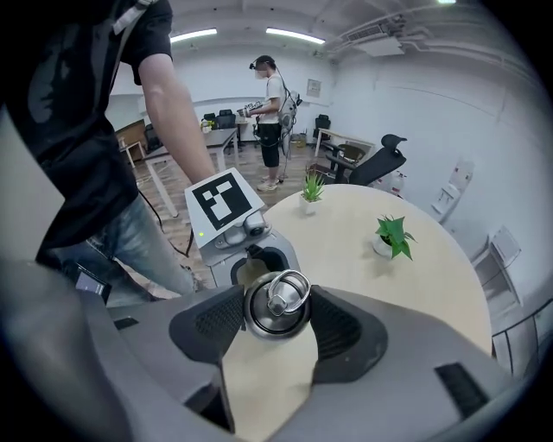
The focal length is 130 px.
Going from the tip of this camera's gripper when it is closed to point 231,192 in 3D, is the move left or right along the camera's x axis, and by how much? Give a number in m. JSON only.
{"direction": "left", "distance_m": 0.049}

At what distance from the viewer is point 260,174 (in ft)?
7.222

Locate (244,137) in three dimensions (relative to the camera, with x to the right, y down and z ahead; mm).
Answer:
(-1038, -2589, 3537)

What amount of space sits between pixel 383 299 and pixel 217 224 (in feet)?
1.104

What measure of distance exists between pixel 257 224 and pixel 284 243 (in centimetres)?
5.9

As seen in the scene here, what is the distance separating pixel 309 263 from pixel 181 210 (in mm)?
1762

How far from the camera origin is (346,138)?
6.788 ft

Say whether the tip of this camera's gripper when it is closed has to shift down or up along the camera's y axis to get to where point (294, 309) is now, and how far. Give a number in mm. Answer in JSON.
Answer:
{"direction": "down", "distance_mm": 22}

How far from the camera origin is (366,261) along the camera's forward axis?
10.71 inches

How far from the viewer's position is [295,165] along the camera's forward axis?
2.594 metres

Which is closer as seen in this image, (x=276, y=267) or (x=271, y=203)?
(x=276, y=267)

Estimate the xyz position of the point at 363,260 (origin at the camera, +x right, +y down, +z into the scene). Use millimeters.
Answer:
(204, 92, 274)

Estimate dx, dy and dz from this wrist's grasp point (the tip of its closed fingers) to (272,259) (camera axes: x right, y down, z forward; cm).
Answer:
(-0.2, 1.0, 10.9)

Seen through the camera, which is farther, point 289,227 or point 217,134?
point 217,134

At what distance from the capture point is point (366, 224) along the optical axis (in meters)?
0.363

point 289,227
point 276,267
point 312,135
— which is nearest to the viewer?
point 276,267

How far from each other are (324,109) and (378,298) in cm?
502.1

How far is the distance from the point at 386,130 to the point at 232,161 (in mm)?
3341

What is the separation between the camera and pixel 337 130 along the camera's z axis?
323.7cm

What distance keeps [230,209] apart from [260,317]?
11.7 cm

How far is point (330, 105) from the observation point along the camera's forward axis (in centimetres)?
316.6

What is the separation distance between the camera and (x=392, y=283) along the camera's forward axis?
0.748ft

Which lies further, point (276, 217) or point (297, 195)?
point (297, 195)

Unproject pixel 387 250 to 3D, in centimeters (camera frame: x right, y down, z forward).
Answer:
(26.4, 7.0, 25.7)

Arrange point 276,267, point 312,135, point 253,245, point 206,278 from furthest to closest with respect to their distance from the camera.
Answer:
point 312,135, point 206,278, point 276,267, point 253,245

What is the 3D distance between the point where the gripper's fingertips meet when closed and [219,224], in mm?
83

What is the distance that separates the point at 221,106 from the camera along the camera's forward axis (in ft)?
9.285
